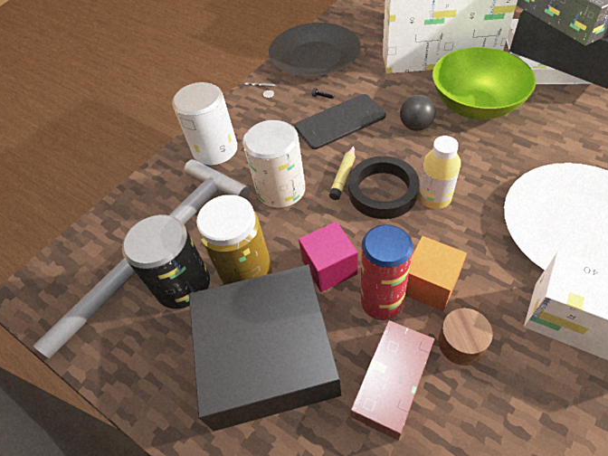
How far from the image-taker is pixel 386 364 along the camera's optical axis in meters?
0.491

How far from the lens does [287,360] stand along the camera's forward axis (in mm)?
478

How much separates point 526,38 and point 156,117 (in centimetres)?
167.8

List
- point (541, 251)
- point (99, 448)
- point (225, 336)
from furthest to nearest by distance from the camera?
point (99, 448) > point (541, 251) > point (225, 336)

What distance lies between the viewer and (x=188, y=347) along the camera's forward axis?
1.843 feet

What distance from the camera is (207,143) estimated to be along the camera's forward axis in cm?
69.9

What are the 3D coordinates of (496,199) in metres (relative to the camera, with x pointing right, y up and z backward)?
(0.280, 0.041, -0.647)

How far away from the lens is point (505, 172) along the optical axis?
26.59 inches

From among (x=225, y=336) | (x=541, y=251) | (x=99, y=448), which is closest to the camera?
(x=225, y=336)

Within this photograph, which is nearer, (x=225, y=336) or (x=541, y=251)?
(x=225, y=336)

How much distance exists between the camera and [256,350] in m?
0.488

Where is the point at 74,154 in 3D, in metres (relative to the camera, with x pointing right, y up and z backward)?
(-0.968, 0.312, -1.972)

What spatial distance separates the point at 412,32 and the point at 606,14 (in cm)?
28.9

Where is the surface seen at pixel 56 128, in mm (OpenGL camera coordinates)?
(-1103, 446, -2087)

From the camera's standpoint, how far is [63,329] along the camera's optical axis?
1.862ft

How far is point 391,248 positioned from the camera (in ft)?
1.505

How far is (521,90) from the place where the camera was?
2.411 ft

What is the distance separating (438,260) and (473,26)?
1.538 feet

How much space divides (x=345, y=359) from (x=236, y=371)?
0.131 meters

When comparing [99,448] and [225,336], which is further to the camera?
[99,448]

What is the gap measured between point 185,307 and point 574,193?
56.2cm

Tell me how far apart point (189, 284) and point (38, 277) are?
0.242 m
